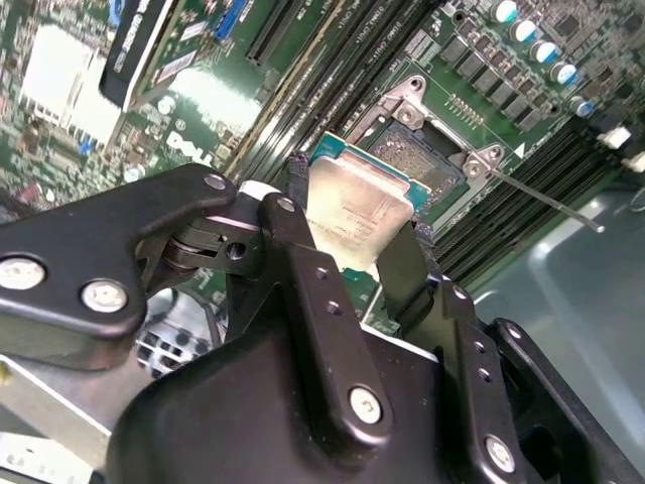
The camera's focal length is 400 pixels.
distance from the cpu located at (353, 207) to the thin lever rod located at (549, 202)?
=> Roughly 86 millimetres.
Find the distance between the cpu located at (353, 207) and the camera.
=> Roughly 148 millimetres.
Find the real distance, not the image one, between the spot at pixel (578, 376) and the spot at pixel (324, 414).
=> Roughly 167 millimetres.
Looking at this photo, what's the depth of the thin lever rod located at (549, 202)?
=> Roughly 166 millimetres.
